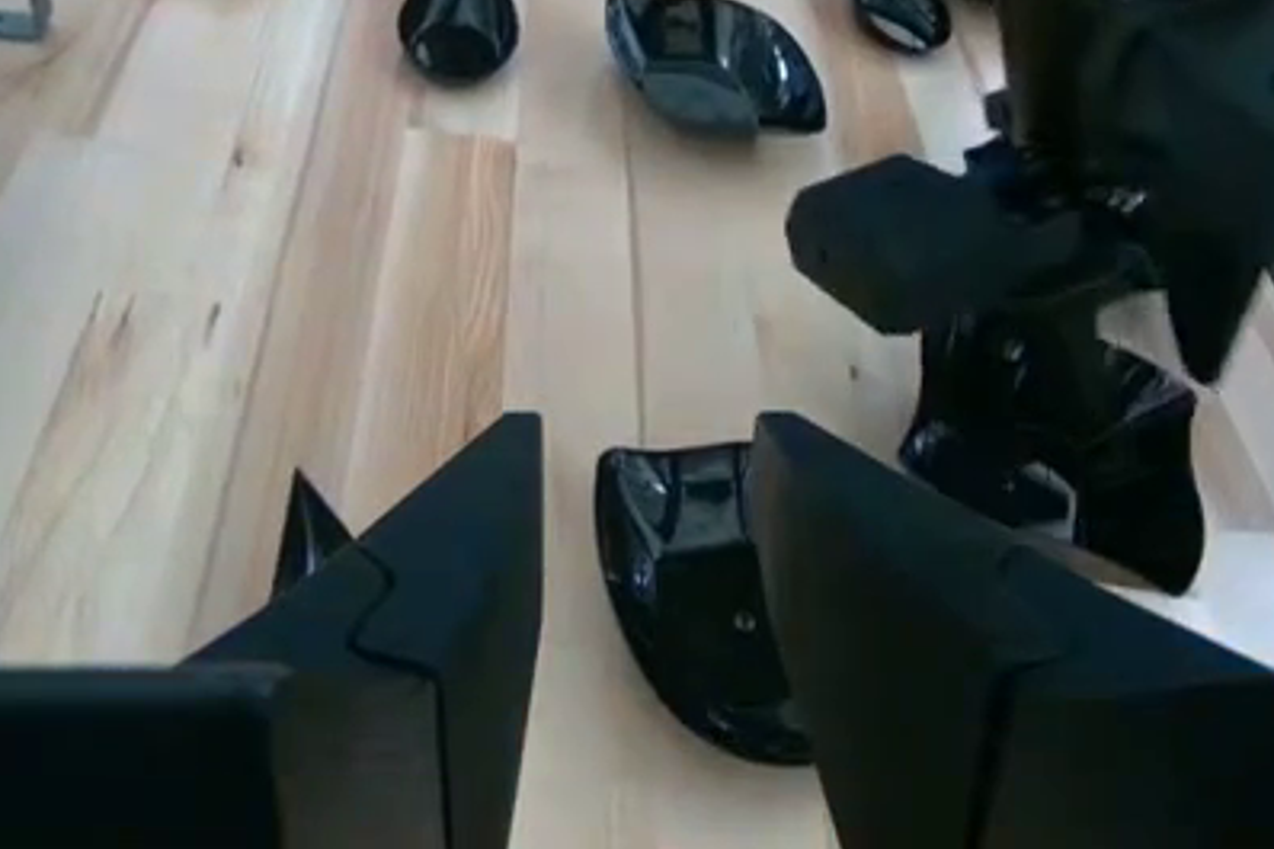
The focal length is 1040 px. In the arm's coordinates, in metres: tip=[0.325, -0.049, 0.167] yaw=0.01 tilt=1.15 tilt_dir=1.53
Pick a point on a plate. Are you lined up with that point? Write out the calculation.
Plate: pixel (699, 629)
Going straight down, the gripper lands: below the image
Error right in the image ≈ 0.042 m
Error up in the image ≈ 0.060 m
Image right, in the arm's axes = (cos(yaw), sin(yaw)) = (cos(0.01), sin(0.01)) = (1.000, 0.010)
Image up, in the arm's axes = (-sin(yaw), cos(yaw)) = (-0.010, 1.000)
Move = error right * image right + error up * image up = 0.042 * (1.000, 0.010) + 0.060 * (-0.010, 1.000) = (0.041, 0.060) m
New position = tip + move = (0.325, -0.049) + (0.041, 0.060) = (0.366, 0.011) m
Distance to move = sqrt(0.041^2 + 0.060^2) = 0.073 m
Lined up (within 0.02 m)? 0.073 >= 0.02, so no
